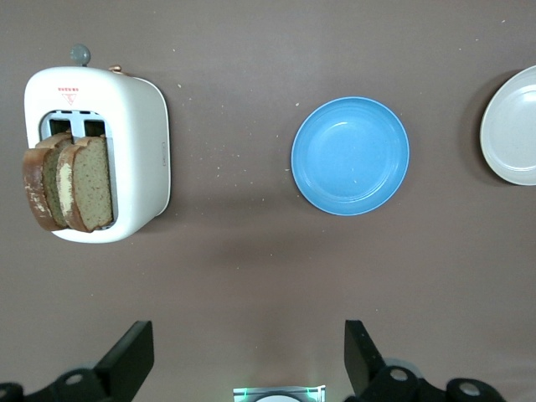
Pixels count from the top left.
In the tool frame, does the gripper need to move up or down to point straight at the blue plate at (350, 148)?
up

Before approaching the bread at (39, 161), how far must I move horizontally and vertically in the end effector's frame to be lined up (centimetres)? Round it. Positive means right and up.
(-23, 9)

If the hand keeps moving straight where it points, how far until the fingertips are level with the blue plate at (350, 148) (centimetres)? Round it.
40

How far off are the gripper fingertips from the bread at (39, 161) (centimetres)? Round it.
31

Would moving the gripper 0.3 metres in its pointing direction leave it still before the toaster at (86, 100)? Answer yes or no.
no

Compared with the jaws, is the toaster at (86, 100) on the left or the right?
left

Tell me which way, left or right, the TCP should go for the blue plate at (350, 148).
right

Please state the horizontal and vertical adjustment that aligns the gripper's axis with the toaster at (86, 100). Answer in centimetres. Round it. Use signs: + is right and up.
(-21, 17)

